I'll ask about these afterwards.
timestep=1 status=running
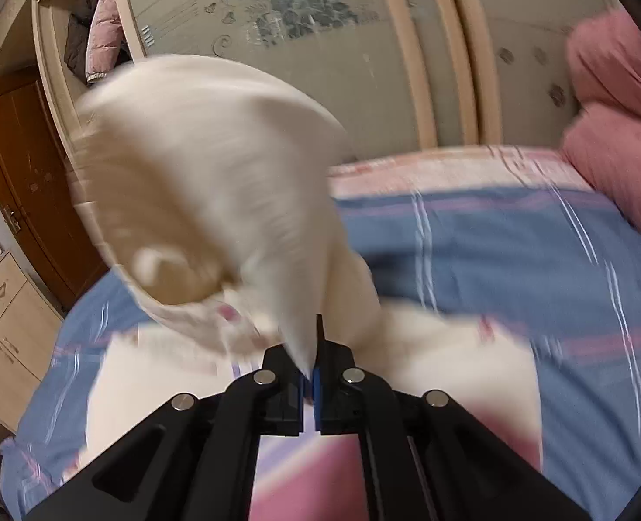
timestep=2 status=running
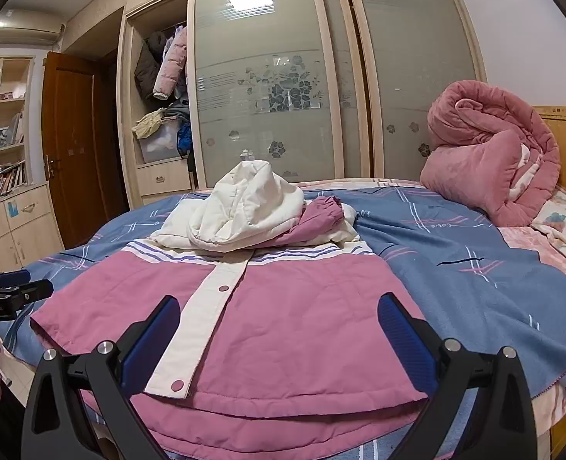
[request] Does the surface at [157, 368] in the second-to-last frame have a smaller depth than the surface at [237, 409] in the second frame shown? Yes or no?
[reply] no
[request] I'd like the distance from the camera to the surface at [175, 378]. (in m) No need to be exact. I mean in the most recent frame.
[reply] around 0.19m
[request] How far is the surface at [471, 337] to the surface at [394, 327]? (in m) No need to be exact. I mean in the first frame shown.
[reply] around 0.08m
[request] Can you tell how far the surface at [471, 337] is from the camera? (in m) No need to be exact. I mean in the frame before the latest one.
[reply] around 0.23m
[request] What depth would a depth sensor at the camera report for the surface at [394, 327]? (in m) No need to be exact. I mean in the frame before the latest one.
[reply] around 0.26m
